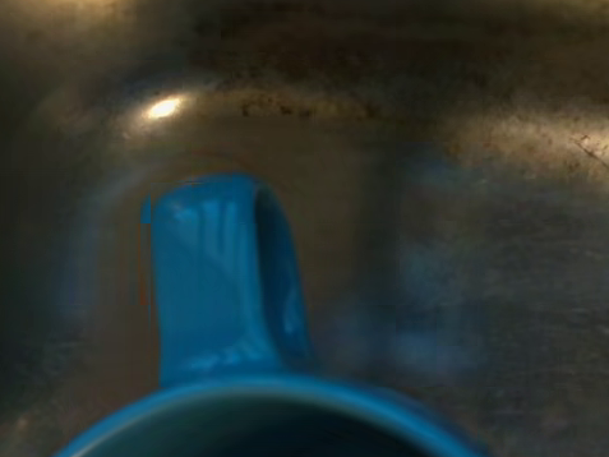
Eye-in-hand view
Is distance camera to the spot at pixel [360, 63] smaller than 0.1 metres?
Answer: No.
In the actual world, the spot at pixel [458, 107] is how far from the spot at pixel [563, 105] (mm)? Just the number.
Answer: 27
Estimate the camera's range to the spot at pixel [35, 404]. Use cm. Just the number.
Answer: 22.2
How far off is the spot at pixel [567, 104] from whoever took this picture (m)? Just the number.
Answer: 0.202
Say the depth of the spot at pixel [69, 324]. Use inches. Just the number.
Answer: 8.8
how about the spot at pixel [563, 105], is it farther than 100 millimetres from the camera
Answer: Yes.
